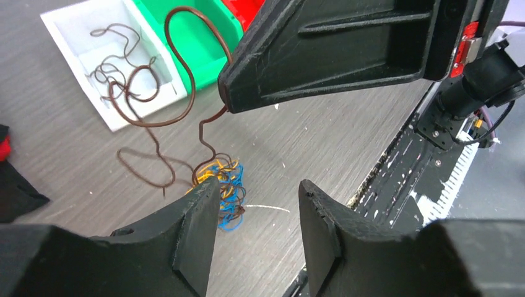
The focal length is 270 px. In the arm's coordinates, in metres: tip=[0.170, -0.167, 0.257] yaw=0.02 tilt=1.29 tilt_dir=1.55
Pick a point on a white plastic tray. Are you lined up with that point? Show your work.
White plastic tray: pixel (72, 21)
Going straight down, the gripper lands at: (233, 233)
Error right in the image ≈ -0.251 m
Error up in the image ≈ 0.283 m
Image right, in the arm's axes = (cos(yaw), sin(yaw)) = (cos(0.02), sin(0.02)) = (1.000, 0.020)
Image up, in the arm's axes = (-sin(yaw), cos(yaw)) = (-0.020, 1.000)
Move = error right × image right + error up × image up = -0.251 × (1.000, 0.020) + 0.283 × (-0.020, 1.000) = (-0.257, 0.278) m
New position = tip + move = (0.170, -0.167) + (-0.257, 0.278) = (-0.087, 0.111) m
Distance to move = √((-0.257)² + 0.278²) = 0.379 m
Lined up (within 0.02 m)? 0.379 ≥ 0.02, so no
